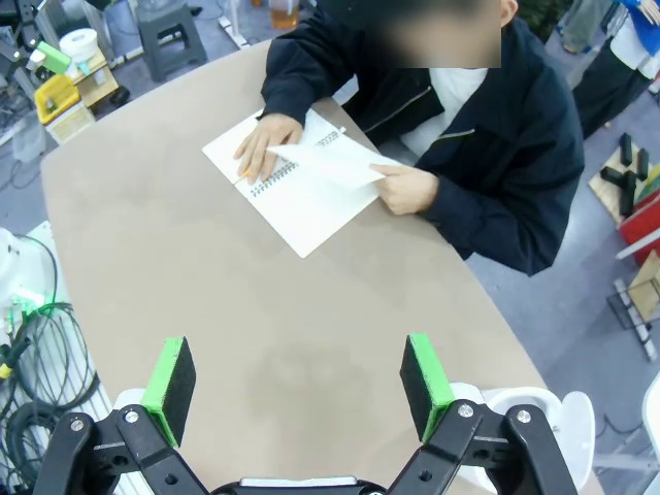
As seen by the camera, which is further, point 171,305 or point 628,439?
point 628,439

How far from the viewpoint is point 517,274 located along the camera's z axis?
1550 millimetres

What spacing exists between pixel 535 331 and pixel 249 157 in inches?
56.92

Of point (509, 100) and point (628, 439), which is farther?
point (628, 439)

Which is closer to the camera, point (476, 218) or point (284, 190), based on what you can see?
point (476, 218)

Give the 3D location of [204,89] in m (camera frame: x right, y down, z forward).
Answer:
(-0.256, -0.338, 0.676)

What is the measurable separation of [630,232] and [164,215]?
2.162 metres

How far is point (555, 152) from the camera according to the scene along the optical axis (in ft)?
1.514

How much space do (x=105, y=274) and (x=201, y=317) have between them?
189 mm

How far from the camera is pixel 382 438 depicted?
483 mm

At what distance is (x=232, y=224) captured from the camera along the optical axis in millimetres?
579

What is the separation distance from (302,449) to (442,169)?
497 mm

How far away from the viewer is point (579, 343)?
1458 mm

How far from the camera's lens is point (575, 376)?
140.8 centimetres

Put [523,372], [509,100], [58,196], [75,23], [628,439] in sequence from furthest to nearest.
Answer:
[75,23]
[628,439]
[58,196]
[523,372]
[509,100]

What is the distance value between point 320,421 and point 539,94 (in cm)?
55.8

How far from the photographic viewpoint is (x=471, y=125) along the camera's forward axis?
0.529 meters

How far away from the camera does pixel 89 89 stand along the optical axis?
148.9cm

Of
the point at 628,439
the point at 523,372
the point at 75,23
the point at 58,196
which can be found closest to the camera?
the point at 523,372

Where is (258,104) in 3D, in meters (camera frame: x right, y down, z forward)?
(-0.139, -0.289, 0.665)

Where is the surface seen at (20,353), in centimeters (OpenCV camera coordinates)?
(-61.9, 19.3, 53.9)

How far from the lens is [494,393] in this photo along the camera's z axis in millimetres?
410

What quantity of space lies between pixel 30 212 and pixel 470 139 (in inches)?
79.41
